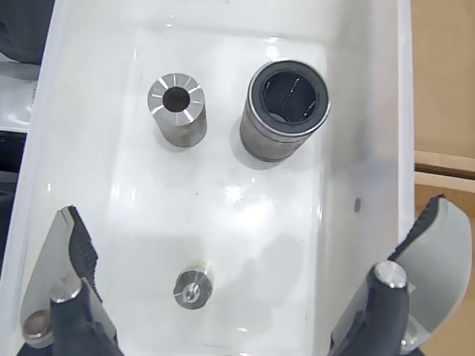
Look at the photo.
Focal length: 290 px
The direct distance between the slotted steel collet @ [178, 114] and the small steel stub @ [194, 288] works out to 11 cm.
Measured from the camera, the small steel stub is 18 cm away.
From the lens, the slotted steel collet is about 19 cm away.
